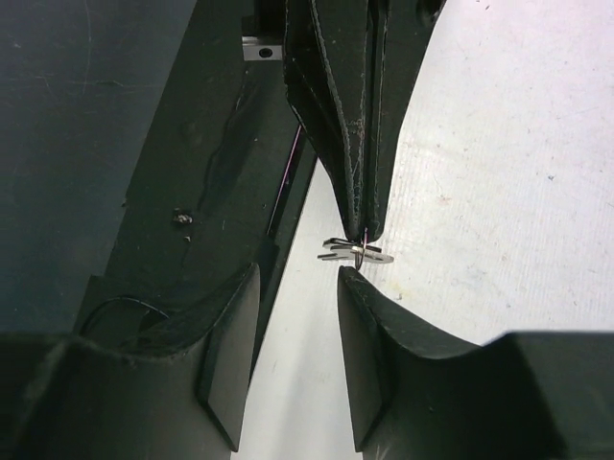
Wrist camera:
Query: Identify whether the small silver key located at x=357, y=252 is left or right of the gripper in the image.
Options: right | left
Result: right
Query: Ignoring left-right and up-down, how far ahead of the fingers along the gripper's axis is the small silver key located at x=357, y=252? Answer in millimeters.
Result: 6 millimeters
